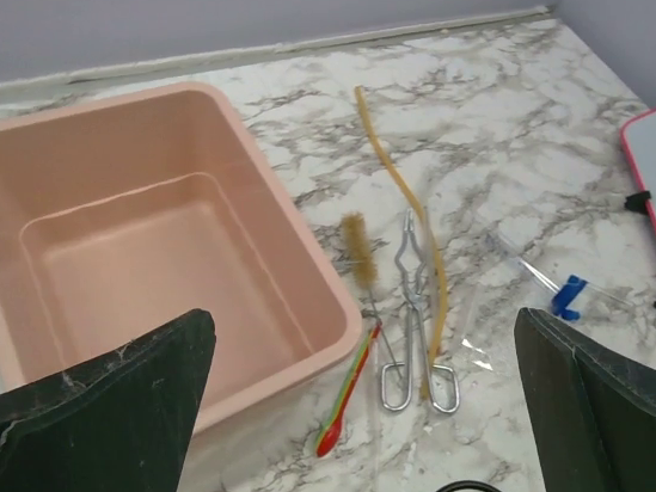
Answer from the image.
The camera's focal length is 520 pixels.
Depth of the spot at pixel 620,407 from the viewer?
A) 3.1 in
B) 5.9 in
A) 3.1 in
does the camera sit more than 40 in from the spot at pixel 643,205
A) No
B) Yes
A) No
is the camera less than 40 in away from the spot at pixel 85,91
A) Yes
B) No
A) Yes
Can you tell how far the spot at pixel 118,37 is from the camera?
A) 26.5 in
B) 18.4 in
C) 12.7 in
A) 26.5 in
